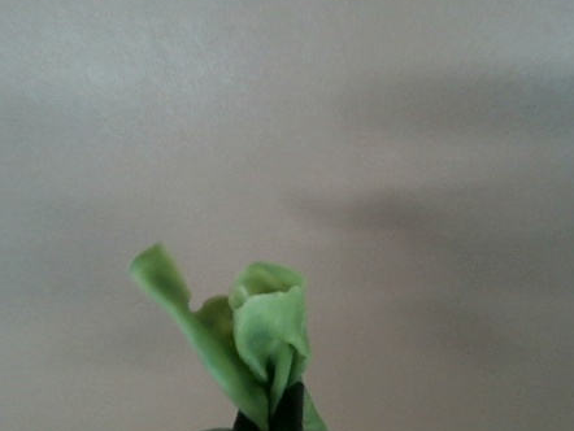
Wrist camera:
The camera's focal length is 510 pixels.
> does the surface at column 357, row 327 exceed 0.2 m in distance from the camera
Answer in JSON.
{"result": true}
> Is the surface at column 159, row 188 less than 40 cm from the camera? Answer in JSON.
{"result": true}
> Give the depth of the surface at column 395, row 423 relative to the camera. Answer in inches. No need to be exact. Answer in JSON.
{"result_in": 13}
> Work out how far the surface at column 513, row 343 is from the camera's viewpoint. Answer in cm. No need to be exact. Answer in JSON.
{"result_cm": 32}
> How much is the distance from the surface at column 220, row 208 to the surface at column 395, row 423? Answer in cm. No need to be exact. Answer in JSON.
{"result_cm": 19}
